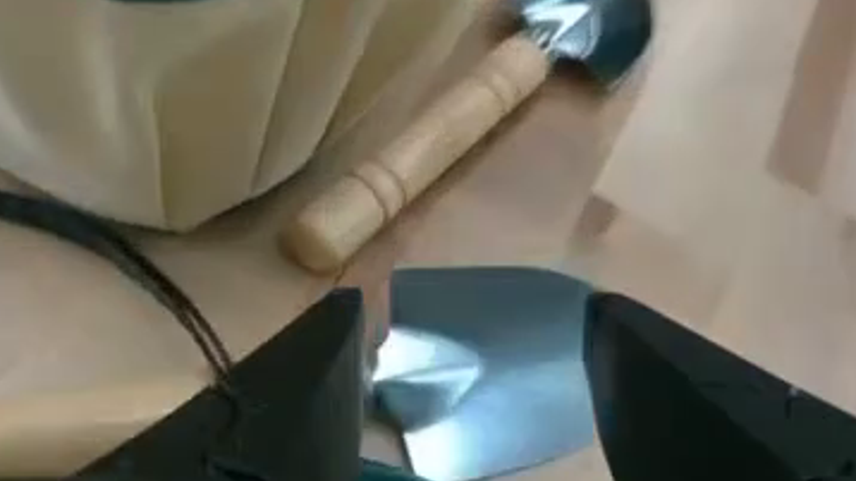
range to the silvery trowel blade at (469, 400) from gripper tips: 0.07 meters.
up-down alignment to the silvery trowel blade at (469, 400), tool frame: Down: 0.05 meters.
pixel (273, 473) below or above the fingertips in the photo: Below.
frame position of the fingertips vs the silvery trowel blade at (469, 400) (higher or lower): Higher.
